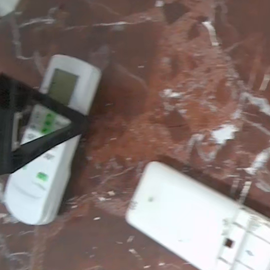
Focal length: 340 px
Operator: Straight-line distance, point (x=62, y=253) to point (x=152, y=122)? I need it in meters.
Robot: 0.144m.
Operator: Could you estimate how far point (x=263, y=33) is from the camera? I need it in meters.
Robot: 0.277m.
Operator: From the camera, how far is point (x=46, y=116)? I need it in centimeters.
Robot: 34.2cm.
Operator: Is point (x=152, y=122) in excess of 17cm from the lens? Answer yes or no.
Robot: Yes.
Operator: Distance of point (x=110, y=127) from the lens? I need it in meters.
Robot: 0.357m.
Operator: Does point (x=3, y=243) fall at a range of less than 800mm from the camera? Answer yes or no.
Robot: Yes.
